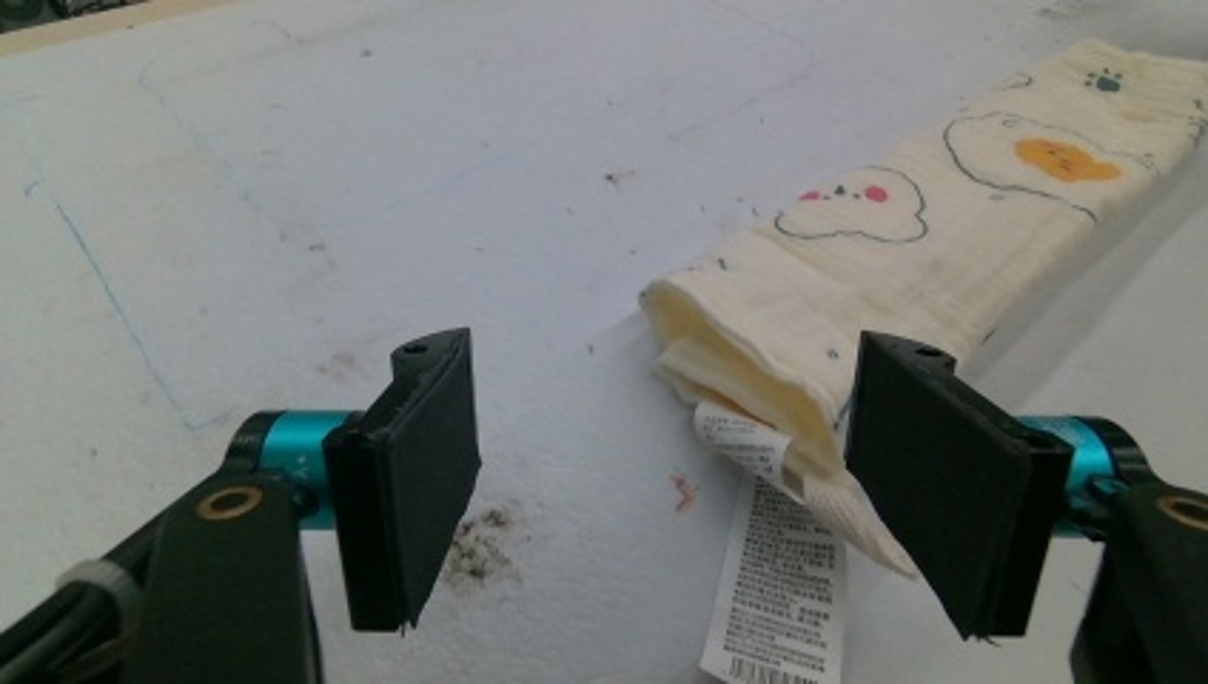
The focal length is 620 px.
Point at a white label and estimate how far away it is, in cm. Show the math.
Position in the image: (773, 645)
Opposite edges: (723, 575), (843, 602)
Apparent size = sqrt((843 - 723)^2 + (602 - 575)^2) = 123 px
Physical size ≈ 3.0 cm
Distance from the camera = focal length * physical size / apparent size = 620 * 3.0 / 123 = 15.1 cm
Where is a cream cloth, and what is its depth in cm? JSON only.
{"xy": [904, 252], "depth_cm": 19.5}
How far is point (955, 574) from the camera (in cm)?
7.6
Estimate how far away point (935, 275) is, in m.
0.19
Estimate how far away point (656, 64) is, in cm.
31.8
